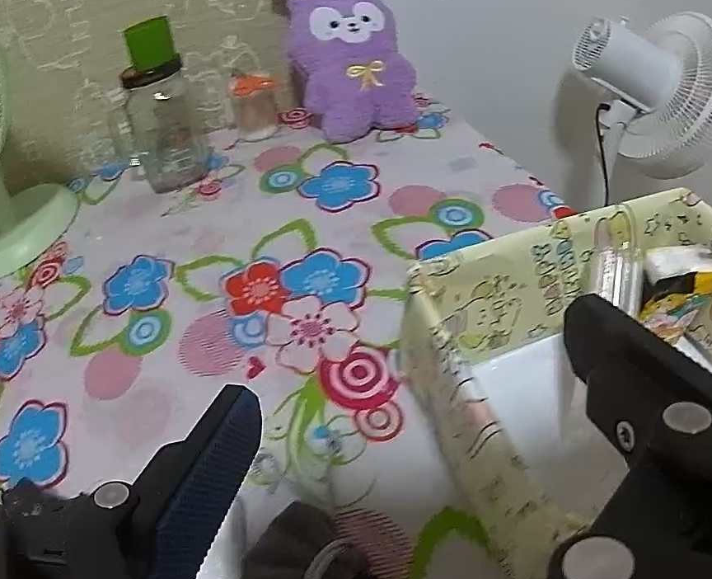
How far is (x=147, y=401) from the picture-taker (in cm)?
33.5

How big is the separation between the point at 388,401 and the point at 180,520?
0.781 feet

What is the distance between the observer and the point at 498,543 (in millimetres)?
201

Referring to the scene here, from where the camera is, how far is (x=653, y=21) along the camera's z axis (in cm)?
75.2

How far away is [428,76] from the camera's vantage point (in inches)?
28.10

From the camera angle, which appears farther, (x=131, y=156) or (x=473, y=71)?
(x=473, y=71)

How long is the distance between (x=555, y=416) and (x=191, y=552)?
0.792 ft

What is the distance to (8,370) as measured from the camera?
0.372 metres

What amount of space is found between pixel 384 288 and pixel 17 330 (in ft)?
1.162

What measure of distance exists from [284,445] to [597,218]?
0.227 meters

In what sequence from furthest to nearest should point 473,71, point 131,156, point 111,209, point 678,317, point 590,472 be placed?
point 473,71, point 131,156, point 111,209, point 678,317, point 590,472

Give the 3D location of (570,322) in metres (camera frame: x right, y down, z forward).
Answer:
(0.045, 0.007, 0.100)

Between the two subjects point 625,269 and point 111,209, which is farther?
point 111,209

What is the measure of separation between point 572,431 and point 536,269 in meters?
0.096

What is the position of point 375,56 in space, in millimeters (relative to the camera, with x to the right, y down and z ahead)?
(16, -268, 544)

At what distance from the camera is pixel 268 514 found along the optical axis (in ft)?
0.870

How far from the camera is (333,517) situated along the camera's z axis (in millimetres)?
260

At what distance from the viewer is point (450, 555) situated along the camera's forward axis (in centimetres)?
23.3

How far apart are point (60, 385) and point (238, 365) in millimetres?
159

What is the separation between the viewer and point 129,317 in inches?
15.75

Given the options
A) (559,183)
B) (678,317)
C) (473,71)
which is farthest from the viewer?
(559,183)

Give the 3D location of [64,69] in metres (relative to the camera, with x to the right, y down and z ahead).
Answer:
(-0.390, -0.269, 0.535)

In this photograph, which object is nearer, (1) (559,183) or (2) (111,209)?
(2) (111,209)
